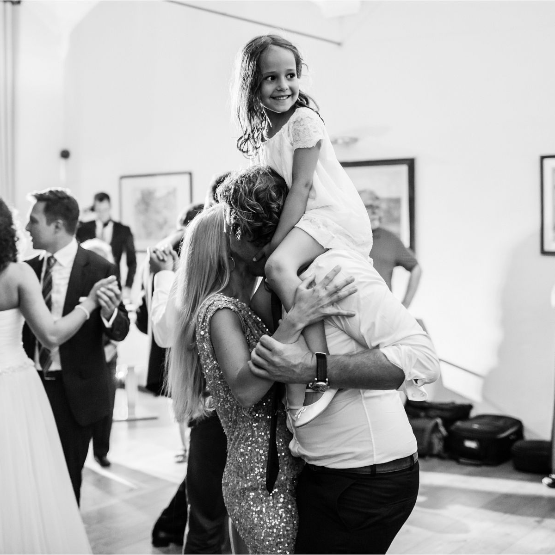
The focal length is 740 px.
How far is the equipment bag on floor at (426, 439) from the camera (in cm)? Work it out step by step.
Opposite edges: (425, 416), (425, 457)
Real size ≈ 31.5 cm
Size in pixels = 457 − 416 = 41 px
Depth = focal length × real size / size in pixels = 740 × 31.5 / 41 = 568.5 cm
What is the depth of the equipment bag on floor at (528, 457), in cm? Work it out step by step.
Opposite edges: (511, 457), (551, 457)
Real size ≈ 28.6 cm
Size in pixels = 551 − 511 = 40 px
Depth = focal length × real size / size in pixels = 740 × 28.6 / 40 = 529.1 cm
